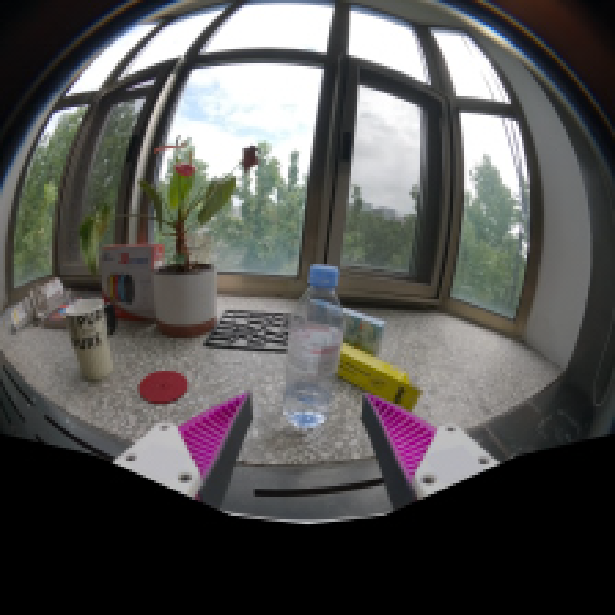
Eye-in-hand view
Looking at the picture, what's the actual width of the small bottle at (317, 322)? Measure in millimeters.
56 mm
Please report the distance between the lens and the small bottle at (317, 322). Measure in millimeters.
253 mm
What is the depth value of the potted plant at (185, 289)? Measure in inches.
18.7 in
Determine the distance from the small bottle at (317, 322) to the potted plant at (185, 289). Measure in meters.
0.359 m
